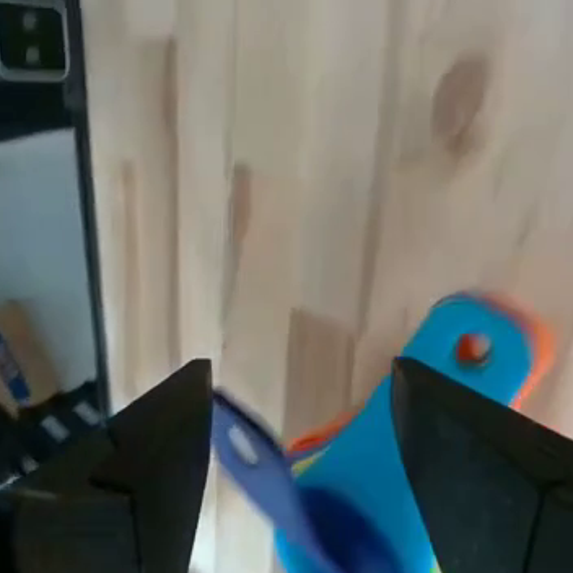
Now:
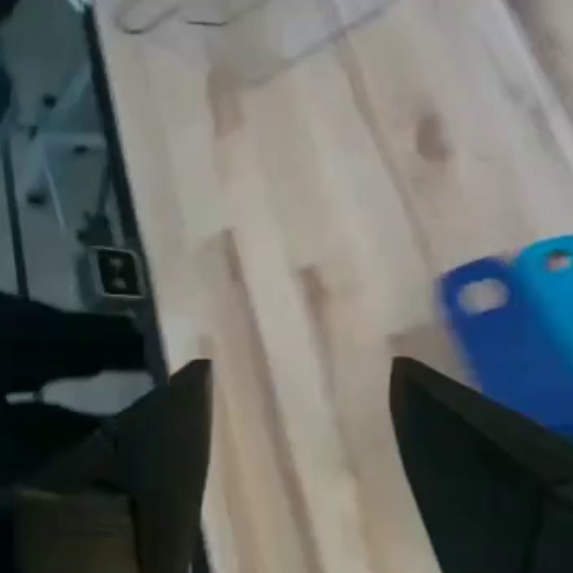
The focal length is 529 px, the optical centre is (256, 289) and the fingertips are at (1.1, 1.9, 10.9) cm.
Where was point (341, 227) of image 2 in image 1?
[294, 143]
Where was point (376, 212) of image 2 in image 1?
[342, 157]
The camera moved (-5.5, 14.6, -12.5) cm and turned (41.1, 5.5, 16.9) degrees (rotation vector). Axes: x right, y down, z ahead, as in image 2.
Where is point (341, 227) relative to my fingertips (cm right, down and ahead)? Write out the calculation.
Match in image 1: (294, 143)
Lens distortion: small
Without the rotation = (294, 143) rotated by (-41.1, -5.5, -16.9) degrees = (256, 540)
Shift in y = 540 - 227 = 313 px
Pixels from centre = 540 - 289 = 251 px
Depth = (focal length · move down - pixels from centre · move ahead) / shift = (529 · 14.6 - 251 · (-12.5)) / 313 = (7723.4 - (-3137.5)) / 313 = 10860.9 / 313 = 34.7 cm
Right of the camera = (x - centre x) · depth / focal length = (341 - 256) · 34.7 / 529 = 5.6 cm
Down from the camera = (y - centre y) · depth / focal length = (227 - 289) · 34.7 / 529 = -4.1 cm
From the fingertips = (right, down, depth) - fingertips = (5.6, -4.1, 34.7) - (1.1, 1.9, 10.9) = (4.5, -6.0, 23.8) cm
Between the fingers? no
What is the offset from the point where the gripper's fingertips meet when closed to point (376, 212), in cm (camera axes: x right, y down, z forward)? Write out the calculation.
Match in image 1: (342, 157)
Lens distortion: small
Without the rotation = (342, 157) rotated by (-41.1, -5.5, -16.9) degrees = (309, 539)
Shift in y = 539 - 212 = 327 px
Pixels from centre = 539 - 289 = 250 px
Depth = (focal length · move down - pixels from centre · move ahead) / shift = (529 · 14.6 - 250 · (-12.5)) / 327 = (7723.4 - (-3125)) / 327 = 10848.4 / 327 = 33.2 cm
Right of the camera = (x - centre x) · depth / focal length = (376 - 256) · 33.2 / 529 = 7.5 cm
Down from the camera = (y - centre y) · depth / focal length = (212 - 289) · 33.2 / 529 = -4.8 cm
From the fingertips = (right, down, depth) - fingertips = (7.5, -4.8, 33.2) - (1.1, 1.9, 10.9) = (6.4, -6.7, 22.3) cm
Between the fingers? no
